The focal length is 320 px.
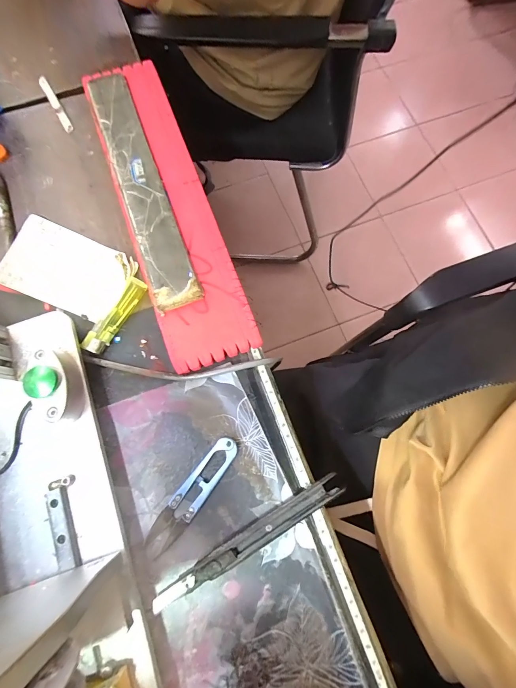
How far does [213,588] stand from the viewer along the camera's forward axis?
0.242 meters

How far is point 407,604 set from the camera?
33.7 cm

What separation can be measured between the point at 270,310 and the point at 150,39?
69.9cm

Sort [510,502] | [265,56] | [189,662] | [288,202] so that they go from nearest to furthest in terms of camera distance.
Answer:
[189,662]
[510,502]
[265,56]
[288,202]

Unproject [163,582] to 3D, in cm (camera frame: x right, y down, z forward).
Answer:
(-7.3, 18.4, 24.4)

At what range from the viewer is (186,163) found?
320mm

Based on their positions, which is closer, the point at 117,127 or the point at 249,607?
the point at 249,607

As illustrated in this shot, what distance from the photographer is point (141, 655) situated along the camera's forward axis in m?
0.220

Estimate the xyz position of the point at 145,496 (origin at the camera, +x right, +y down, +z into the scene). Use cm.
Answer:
(-9.2, 12.5, 25.9)

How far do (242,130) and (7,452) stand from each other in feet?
2.031

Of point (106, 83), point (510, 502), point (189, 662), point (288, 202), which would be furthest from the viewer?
point (288, 202)

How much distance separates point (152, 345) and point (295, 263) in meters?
0.814

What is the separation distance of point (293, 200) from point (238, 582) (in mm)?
1027

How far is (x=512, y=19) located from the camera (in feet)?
3.966

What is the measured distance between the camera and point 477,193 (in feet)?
3.650

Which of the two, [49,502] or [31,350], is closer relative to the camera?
[49,502]

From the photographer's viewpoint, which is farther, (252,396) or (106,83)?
(106,83)

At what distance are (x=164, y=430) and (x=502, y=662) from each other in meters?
0.381

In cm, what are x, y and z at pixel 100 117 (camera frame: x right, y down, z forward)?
(-16.3, -23.4, 32.6)

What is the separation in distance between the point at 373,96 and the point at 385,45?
0.863m

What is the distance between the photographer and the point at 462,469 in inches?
12.73

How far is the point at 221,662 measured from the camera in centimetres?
23.3

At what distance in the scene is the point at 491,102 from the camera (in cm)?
116.2
